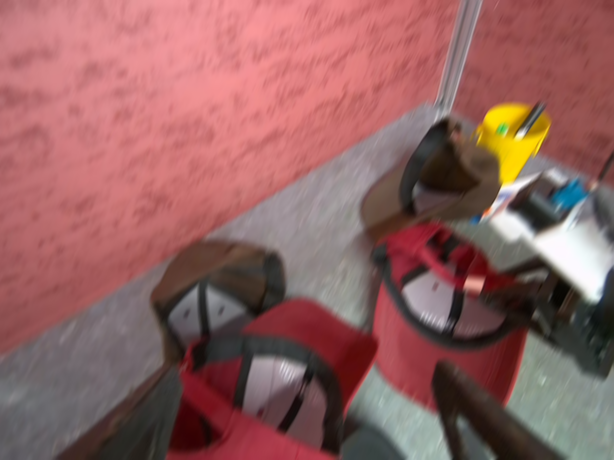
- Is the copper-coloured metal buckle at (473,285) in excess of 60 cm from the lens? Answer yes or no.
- no
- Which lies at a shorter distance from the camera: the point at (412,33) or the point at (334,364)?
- the point at (334,364)
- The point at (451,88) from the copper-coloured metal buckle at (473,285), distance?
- 59.1 cm
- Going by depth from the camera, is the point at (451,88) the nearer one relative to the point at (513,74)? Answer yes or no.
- no
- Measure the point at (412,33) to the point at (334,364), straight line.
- 62.3 cm
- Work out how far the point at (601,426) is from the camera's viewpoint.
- 30.4 cm
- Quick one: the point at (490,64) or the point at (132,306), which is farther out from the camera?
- the point at (490,64)
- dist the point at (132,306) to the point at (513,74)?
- 91.6 cm
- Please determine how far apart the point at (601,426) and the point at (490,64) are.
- 66.1 cm
